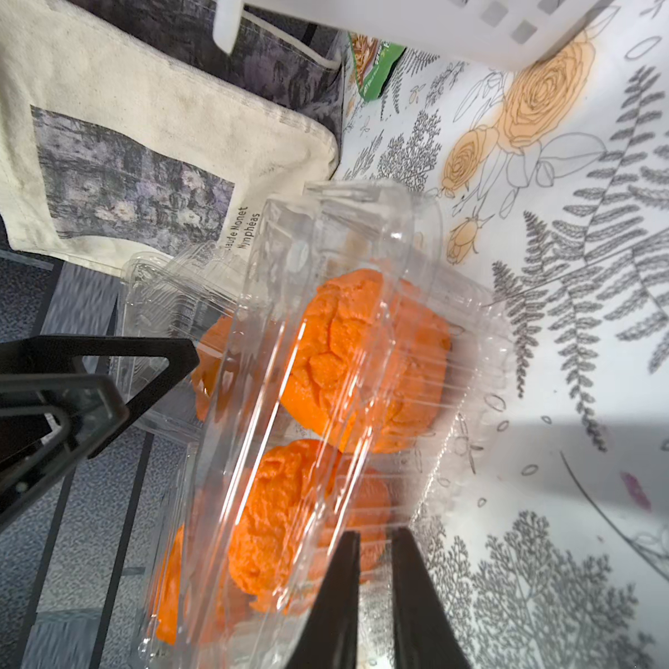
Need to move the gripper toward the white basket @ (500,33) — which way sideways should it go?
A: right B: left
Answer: A: right
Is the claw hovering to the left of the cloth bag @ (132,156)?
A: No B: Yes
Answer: A: No
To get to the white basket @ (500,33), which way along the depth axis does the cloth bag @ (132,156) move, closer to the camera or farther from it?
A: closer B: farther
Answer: A: closer
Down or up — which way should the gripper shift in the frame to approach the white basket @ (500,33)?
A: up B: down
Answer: A: up
